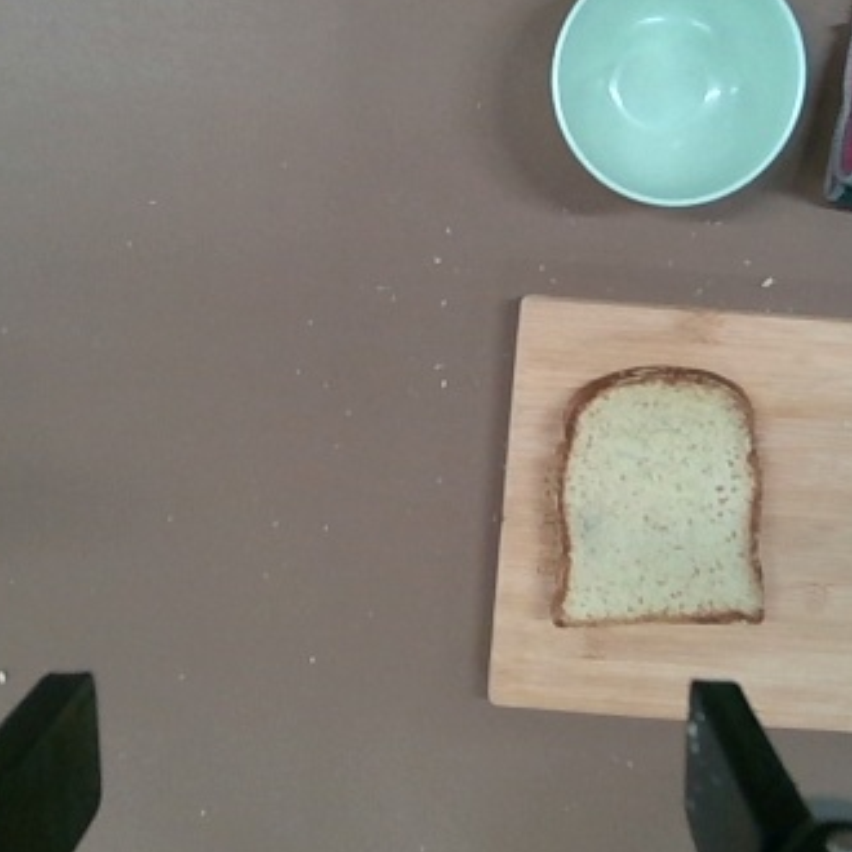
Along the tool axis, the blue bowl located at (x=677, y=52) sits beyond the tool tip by 14.3 inches.
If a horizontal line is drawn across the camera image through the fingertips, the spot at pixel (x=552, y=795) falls below it.
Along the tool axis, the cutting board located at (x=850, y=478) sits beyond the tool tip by 14.7 inches.
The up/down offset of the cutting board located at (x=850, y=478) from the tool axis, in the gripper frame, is 2.4 inches down.
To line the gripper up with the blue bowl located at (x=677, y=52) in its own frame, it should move 4.7 inches to the right and 6.5 inches up.
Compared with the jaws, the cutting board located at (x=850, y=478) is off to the right.
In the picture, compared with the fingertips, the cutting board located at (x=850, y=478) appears higher.
